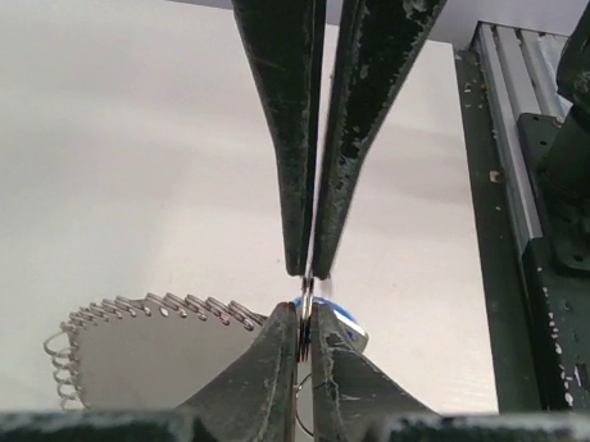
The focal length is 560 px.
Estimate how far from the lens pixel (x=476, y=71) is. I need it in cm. 61.8 cm
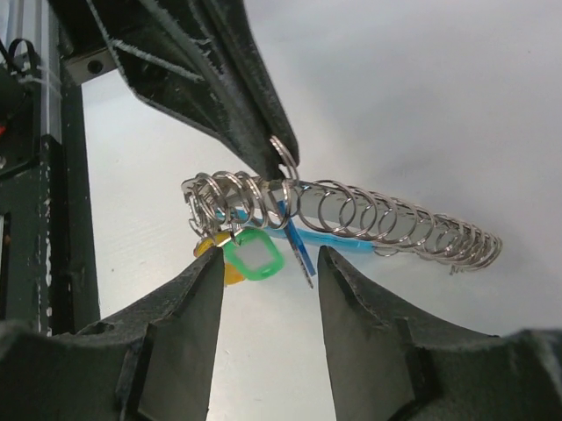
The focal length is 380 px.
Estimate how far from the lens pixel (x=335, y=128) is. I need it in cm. 33.1 cm
